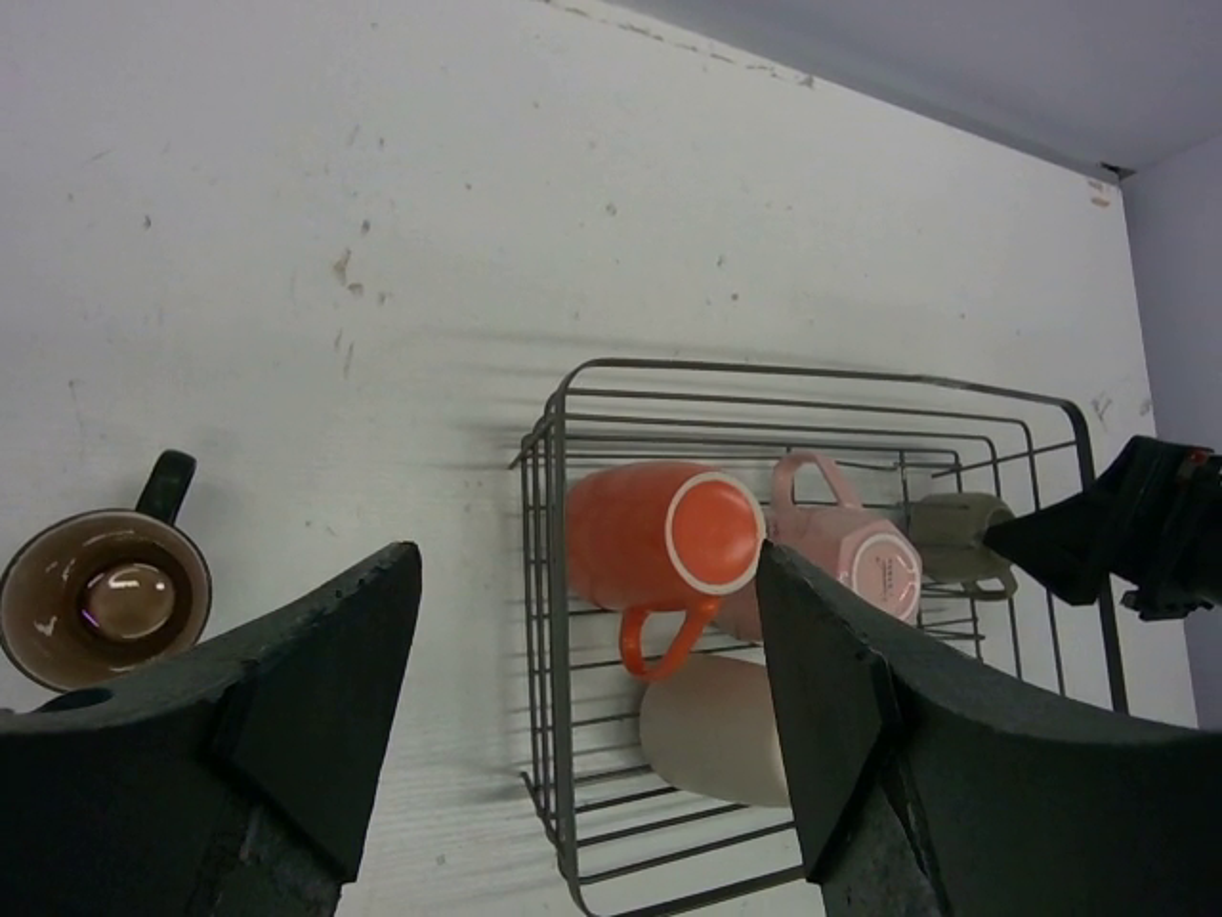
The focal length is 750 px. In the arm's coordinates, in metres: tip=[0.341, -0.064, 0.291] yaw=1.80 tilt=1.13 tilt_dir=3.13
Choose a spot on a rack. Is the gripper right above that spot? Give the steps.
Rack: at (652, 849)
Where the gripper would land: (361, 617)
Gap right in the picture ≈ 0.179 m
Gap up in the picture ≈ -0.134 m
Picture right, in the arm's axes = (cos(yaw), sin(yaw)) = (cos(1.80), sin(1.80)) = (-0.227, 0.974)
Picture up, in the arm's axes = (-sin(yaw), cos(yaw)) = (-0.974, -0.227)
Move = gap right × picture right + gap up × picture up = 0.179 × (-0.227, 0.974) + (-0.134) × (-0.974, -0.227) = (0.090, 0.205) m
Goal = tip + move = (0.341, -0.064) + (0.090, 0.205) = (0.431, 0.141) m
Length of the move = √(0.090² + 0.205²) = 0.224 m
Lined up (within 0.02 m)? 0.224 ≥ 0.02, so no
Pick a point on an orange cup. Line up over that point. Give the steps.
Orange cup: at (663, 535)
Where the gripper would land: (361, 617)
Gap right in the picture ≈ 0.110 m
Gap up in the picture ≈ 0.035 m
Picture right, in the arm's axes = (cos(yaw), sin(yaw)) = (cos(1.80), sin(1.80)) = (-0.227, 0.974)
Picture up, in the arm's axes = (-sin(yaw), cos(yaw)) = (-0.974, -0.227)
Move = gap right × picture right + gap up × picture up = 0.110 × (-0.227, 0.974) + 0.035 × (-0.974, -0.227) = (-0.059, 0.099) m
Goal = tip + move = (0.341, -0.064) + (-0.059, 0.099) = (0.282, 0.035) m
Length of the move = √((-0.059)² + 0.099²) = 0.115 m
Lined up before moving (within 0.02 m)? 0.115 ≥ 0.02, so no
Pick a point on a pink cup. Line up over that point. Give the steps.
Pink cup: at (846, 539)
Where the gripper would land: (361, 617)
Gap right in the picture ≈ 0.212 m
Gap up in the picture ≈ 0.039 m
Picture right, in the arm's axes = (cos(yaw), sin(yaw)) = (cos(1.80), sin(1.80)) = (-0.227, 0.974)
Picture up, in the arm's axes = (-sin(yaw), cos(yaw)) = (-0.974, -0.227)
Move = gap right × picture right + gap up × picture up = 0.212 × (-0.227, 0.974) + 0.039 × (-0.974, -0.227) = (-0.086, 0.198) m
Goal = tip + move = (0.341, -0.064) + (-0.086, 0.198) = (0.255, 0.134) m
Length of the move = √((-0.086)² + 0.198²) = 0.216 m
Lined up before moving (within 0.02 m)? 0.216 ≥ 0.02, so no
